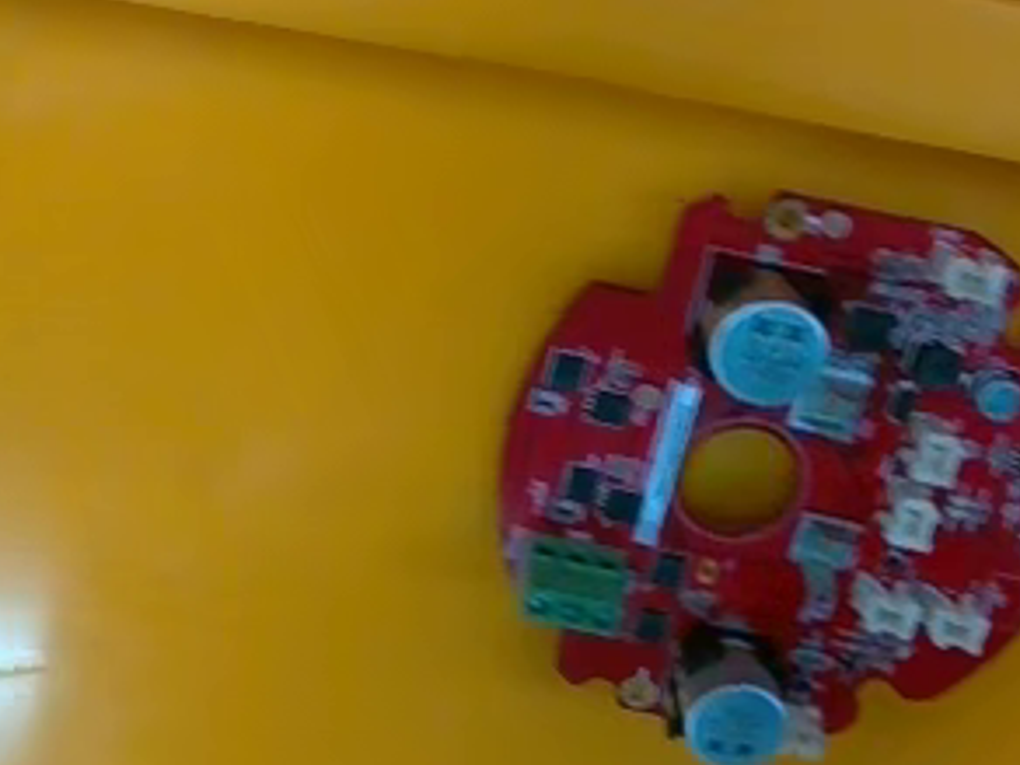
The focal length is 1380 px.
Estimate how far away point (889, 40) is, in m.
0.128
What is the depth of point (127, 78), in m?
0.190
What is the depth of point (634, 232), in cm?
20.3
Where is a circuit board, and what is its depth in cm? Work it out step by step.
Position in the image: (937, 483)
Edges: (557, 626), (1010, 318)
Apparent span = √((1010 - 557)² + (626 - 318)²) = 548 px
True span ≈ 8.1 cm
Distance = focal length · true span / apparent span = 1380 · 8.1 / 548 = 20.4 cm
